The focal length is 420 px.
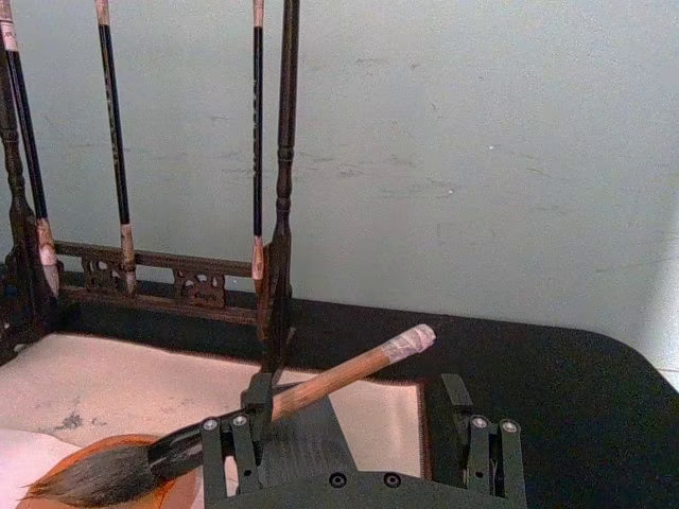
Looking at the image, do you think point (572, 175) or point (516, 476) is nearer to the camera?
point (516, 476)

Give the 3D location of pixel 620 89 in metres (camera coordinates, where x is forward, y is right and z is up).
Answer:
(0.417, 0.286, 0.167)

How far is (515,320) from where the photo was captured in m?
0.523

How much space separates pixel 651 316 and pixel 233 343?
19.22 inches

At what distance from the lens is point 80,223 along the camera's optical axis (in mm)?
570

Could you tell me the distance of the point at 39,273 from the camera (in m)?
0.403

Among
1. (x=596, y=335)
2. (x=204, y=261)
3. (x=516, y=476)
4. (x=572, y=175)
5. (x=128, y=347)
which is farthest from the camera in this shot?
(x=596, y=335)

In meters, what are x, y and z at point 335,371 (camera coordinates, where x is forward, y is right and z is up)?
(0.259, -0.001, -0.072)

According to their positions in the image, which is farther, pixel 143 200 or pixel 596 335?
pixel 143 200

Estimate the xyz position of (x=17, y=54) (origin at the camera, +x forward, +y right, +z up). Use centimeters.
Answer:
(33.1, -25.5, 16.0)

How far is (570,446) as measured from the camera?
0.329 m

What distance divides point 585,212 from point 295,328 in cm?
35.1

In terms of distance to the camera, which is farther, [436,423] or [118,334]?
[118,334]

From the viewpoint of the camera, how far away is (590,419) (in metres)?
0.358

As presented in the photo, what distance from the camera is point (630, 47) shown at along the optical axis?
15.89 inches

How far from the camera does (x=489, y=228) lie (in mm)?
487

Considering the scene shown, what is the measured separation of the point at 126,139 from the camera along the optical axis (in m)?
0.518

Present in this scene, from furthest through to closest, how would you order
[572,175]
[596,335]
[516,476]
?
[596,335] → [572,175] → [516,476]

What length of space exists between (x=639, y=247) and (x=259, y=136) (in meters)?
0.437

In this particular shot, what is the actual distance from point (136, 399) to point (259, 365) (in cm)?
11.0

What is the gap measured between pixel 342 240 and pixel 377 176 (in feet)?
0.295

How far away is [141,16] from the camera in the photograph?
46.3cm

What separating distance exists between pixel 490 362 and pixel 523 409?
0.235 ft
